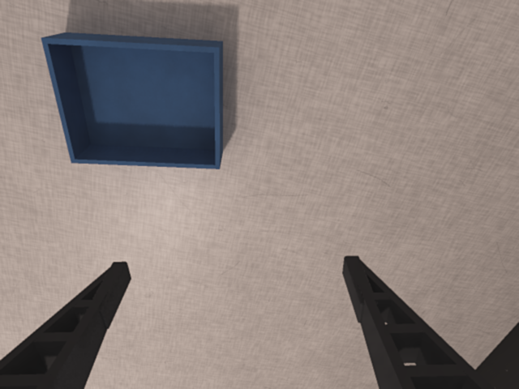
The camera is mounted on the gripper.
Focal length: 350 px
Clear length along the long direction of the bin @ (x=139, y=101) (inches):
5 inches
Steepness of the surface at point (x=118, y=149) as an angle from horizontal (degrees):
89 degrees
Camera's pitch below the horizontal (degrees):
60 degrees
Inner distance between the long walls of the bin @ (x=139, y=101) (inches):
4 inches
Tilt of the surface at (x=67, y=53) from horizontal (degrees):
89 degrees
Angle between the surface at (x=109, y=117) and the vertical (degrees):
90 degrees
